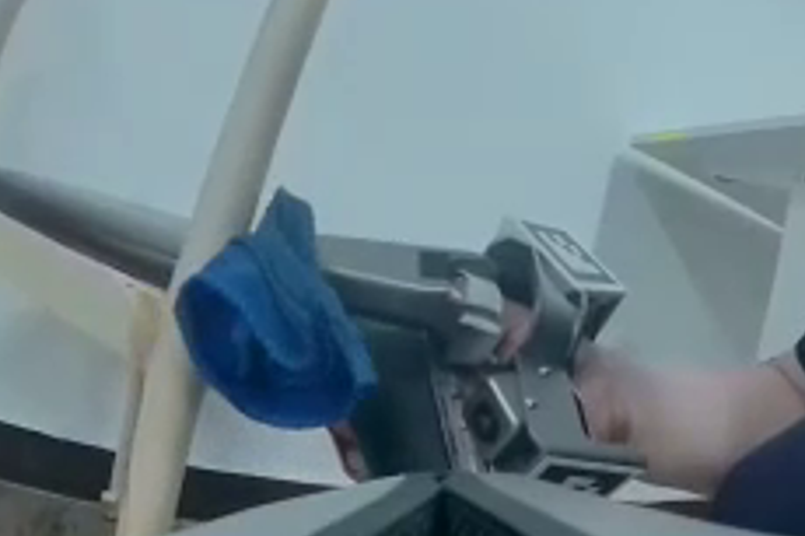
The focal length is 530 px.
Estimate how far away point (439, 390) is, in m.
0.230
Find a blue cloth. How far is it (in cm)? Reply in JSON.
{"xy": [267, 334], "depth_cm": 20.0}
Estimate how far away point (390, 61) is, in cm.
77.5
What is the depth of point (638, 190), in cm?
94.9
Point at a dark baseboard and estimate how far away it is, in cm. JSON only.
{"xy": [12, 453], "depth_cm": 58.3}
